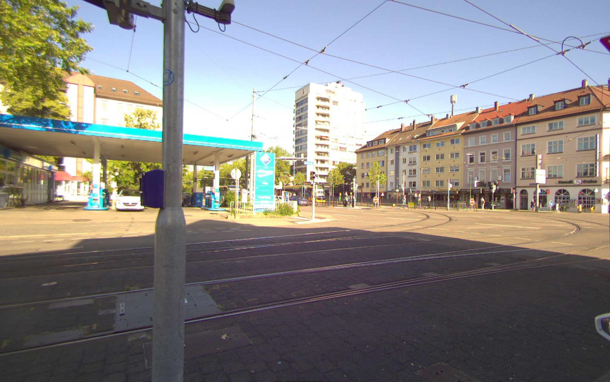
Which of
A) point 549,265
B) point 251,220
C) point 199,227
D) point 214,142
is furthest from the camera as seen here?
point 214,142

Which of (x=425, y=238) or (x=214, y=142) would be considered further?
(x=214, y=142)

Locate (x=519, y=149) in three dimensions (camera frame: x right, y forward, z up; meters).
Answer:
(36.93, 54.40, 7.29)

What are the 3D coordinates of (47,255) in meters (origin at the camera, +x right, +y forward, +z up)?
(-5.46, 6.57, -1.24)

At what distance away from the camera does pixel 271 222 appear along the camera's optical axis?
52.4 ft

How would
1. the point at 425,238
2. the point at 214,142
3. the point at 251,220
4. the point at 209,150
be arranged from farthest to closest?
the point at 209,150
the point at 214,142
the point at 251,220
the point at 425,238

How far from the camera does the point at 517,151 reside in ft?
179

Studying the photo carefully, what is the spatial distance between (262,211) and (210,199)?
821cm

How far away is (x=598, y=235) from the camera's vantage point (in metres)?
11.6

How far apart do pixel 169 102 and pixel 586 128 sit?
203 ft

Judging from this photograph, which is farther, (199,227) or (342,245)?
(199,227)

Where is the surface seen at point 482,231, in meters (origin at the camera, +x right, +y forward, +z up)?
(6.78, 12.08, -1.41)

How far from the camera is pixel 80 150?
27989 mm

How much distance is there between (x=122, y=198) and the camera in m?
20.8

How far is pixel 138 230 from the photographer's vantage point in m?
12.0

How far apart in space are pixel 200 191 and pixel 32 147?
13971 millimetres

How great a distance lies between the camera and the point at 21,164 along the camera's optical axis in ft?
84.9

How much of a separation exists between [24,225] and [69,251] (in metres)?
8.08

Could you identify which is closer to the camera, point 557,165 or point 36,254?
point 36,254

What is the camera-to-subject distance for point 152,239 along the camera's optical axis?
8996 mm

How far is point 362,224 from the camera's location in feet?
46.7

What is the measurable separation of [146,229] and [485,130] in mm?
63028

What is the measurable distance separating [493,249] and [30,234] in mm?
15018
